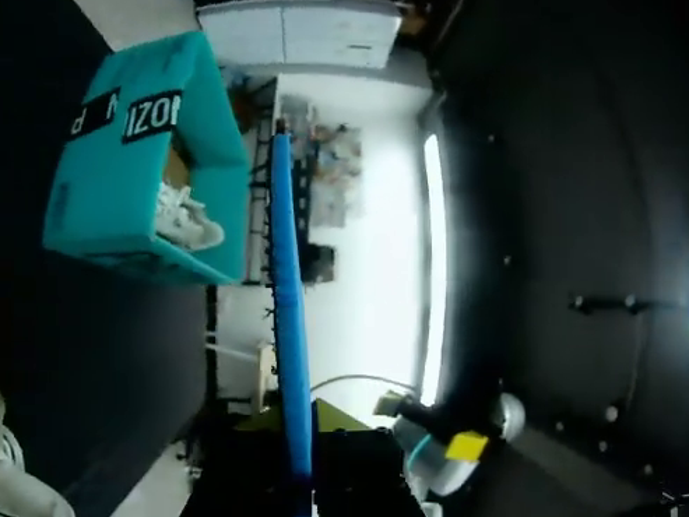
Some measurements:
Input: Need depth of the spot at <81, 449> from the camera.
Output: 0.20 metres
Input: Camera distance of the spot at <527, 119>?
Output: 2.45 metres
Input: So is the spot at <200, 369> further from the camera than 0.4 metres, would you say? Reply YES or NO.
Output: YES
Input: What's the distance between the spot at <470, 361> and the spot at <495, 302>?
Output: 0.72 metres
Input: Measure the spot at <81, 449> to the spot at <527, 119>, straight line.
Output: 3.66 metres
